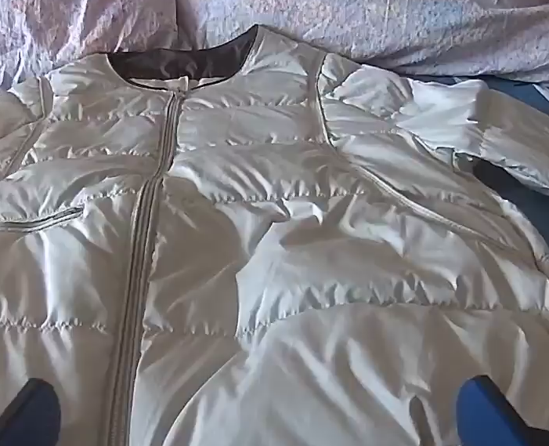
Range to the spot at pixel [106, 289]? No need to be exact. Looks like 10 in.
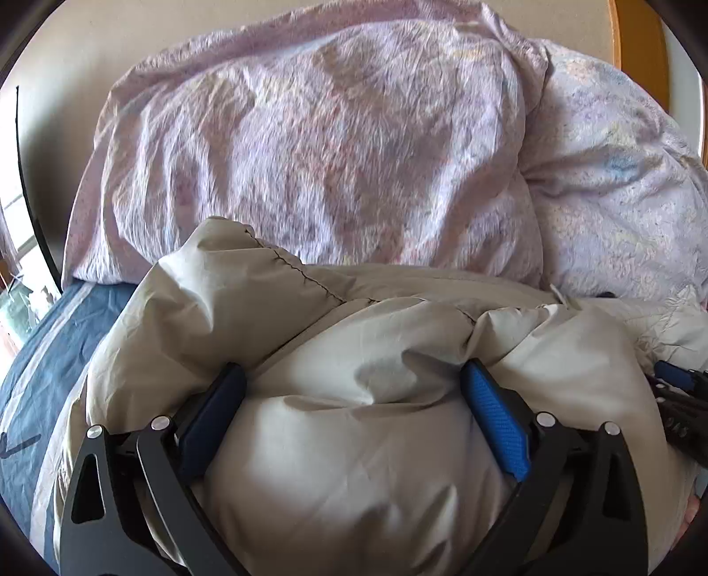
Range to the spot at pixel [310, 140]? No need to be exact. Looks like 7 in.
